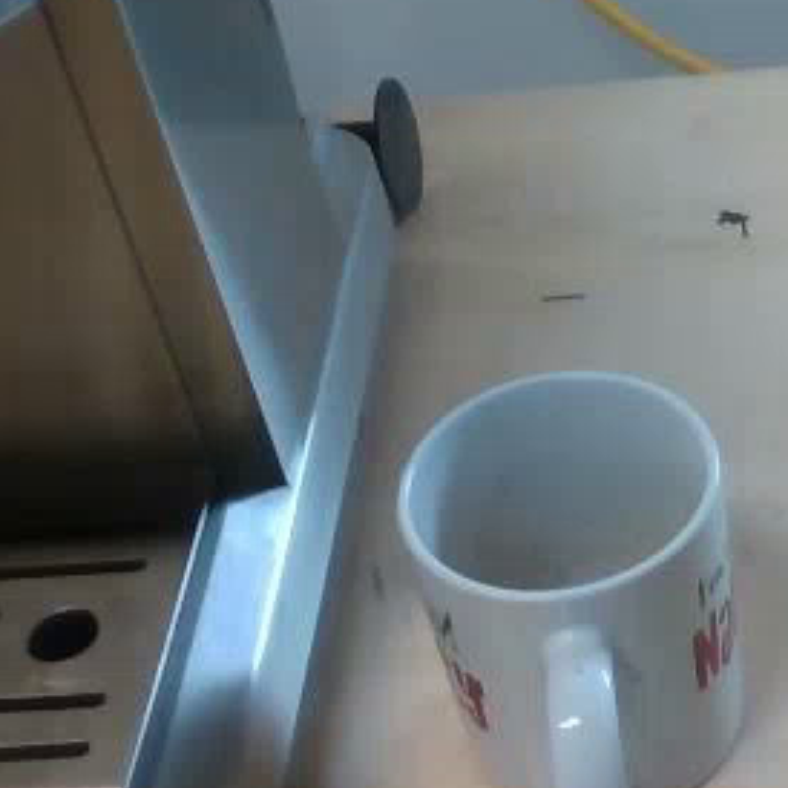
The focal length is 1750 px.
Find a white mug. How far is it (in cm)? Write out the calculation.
Pixel: (565, 510)
Edges: (449, 675), (729, 588)
Span in the image = sqrt((729 - 449)^2 + (675 - 588)^2) = 293 px
Physical span: about 7.5 cm
Distance from the camera = focal length * physical span / span in the image = 1750 * 7.5 / 293 = 44.8 cm
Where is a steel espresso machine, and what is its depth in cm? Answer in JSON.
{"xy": [47, 274], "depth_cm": 45.7}
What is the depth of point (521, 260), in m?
0.65
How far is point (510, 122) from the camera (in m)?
0.71
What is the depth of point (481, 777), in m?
0.50
